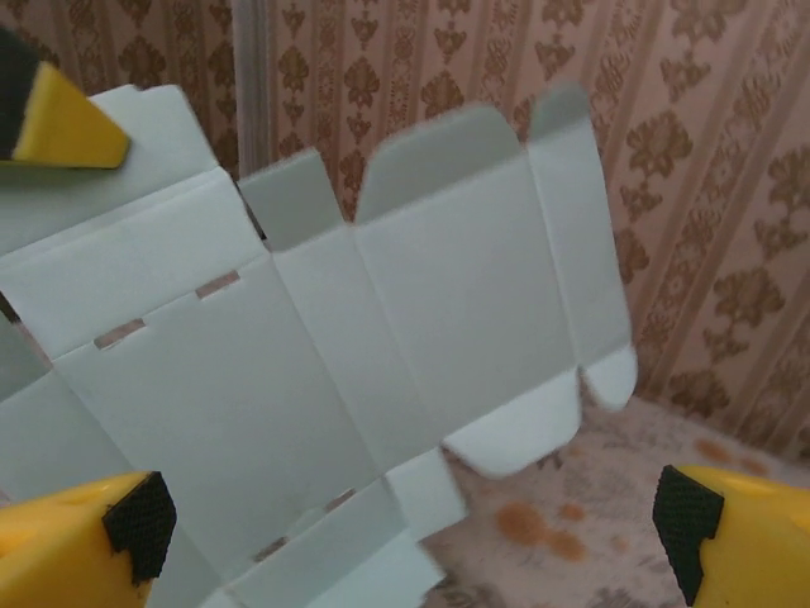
| the paper box near (294, 380) offset left or right | Left: 5.6 cm |
| tool tip to the paper box near (294, 380) along axis | 13.3 cm |
